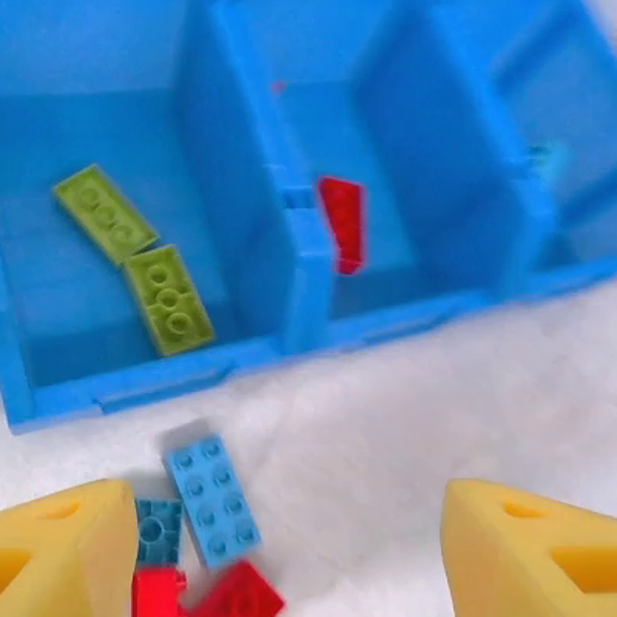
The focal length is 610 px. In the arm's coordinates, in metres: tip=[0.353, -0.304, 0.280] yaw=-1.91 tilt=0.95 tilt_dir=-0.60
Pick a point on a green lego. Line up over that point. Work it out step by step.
Green lego: pixel (178, 323)
Going straight down, the gripper lands at: (116, 556)
Offset right in the picture ≈ 0.019 m
Offset up in the picture ≈ 0.126 m
Picture right, in the arm's axes = (cos(yaw), sin(yaw)) = (cos(-1.91), sin(-1.91)) = (-0.333, -0.943)
Picture up, in the arm's axes = (-sin(yaw), cos(yaw)) = (0.943, -0.333)
Move = offset right × picture right + offset up × picture up = 0.019 × (-0.333, -0.943) + 0.126 × (0.943, -0.333) = (0.112, -0.060) m
Target = tip + move = (0.353, -0.304) + (0.112, -0.060) = (0.465, -0.364) m
Length of the move = √(0.112² + (-0.060)²) = 0.127 m
Lined up to begin with (within 0.02 m)? 0.127 ≥ 0.02, so no
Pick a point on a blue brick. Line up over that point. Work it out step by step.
Blue brick: pixel (225, 534)
Going straight down, the gripper lands at: (116, 556)
Offset right in the picture ≈ 0.053 m
Offset up in the picture ≈ 0.011 m
Picture right, in the arm's axes = (cos(yaw), sin(yaw)) = (cos(-1.91), sin(-1.91)) = (-0.333, -0.943)
Picture up, in the arm's axes = (-sin(yaw), cos(yaw)) = (0.943, -0.333)
Move = offset right × picture right + offset up × picture up = 0.053 × (-0.333, -0.943) + 0.011 × (0.943, -0.333) = (-0.007, -0.054) m
Target = tip + move = (0.353, -0.304) + (-0.007, -0.054) = (0.346, -0.358) m
Length of the move = √((-0.007)² + (-0.054)²) = 0.054 m
Lined up to begin with (within 0.02 m)? 0.054 ≥ 0.02, so no
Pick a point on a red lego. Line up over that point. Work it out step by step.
Red lego: pixel (239, 608)
Going straight down, the gripper lands at: (116, 556)
Offset right in the picture ≈ 0.062 m
Offset up in the picture ≈ -0.025 m
Picture right, in the arm's axes = (cos(yaw), sin(yaw)) = (cos(-1.91), sin(-1.91)) = (-0.333, -0.943)
Picture up, in the arm's axes = (-sin(yaw), cos(yaw)) = (0.943, -0.333)
Move = offset right × picture right + offset up × picture up = 0.062 × (-0.333, -0.943) + (-0.025) × (0.943, -0.333) = (-0.044, -0.050) m
Target = tip + move = (0.353, -0.304) + (-0.044, -0.050) = (0.309, -0.354) m
Length of the move = √((-0.044)² + (-0.050)²) = 0.067 m
Lined up to begin with (within 0.02 m)? 0.067 ≥ 0.02, so no
